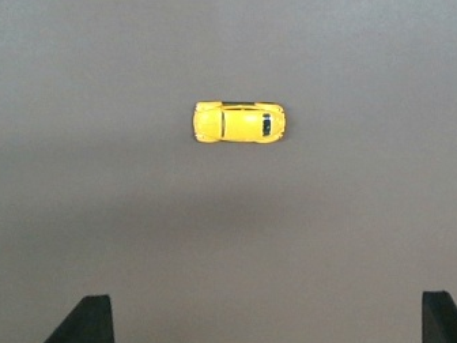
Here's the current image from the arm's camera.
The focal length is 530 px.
Given the gripper's current pointing direction, how far ahead of the fingertips is the car at [240, 124]? 429 mm
Would a move to the left bring the gripper in line with the car at [240, 124]? True or false? True
